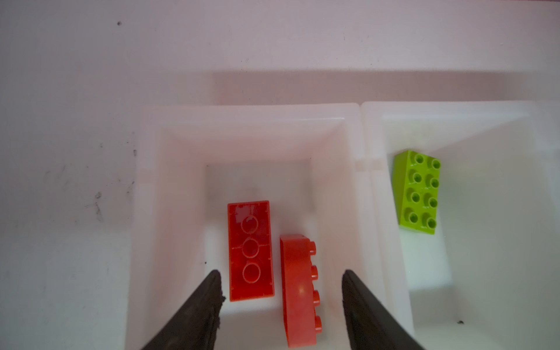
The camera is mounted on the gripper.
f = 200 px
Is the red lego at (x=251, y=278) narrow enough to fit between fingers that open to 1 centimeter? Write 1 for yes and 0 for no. 0
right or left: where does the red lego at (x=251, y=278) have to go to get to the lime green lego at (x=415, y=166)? right
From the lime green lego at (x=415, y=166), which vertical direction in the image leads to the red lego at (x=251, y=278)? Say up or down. down
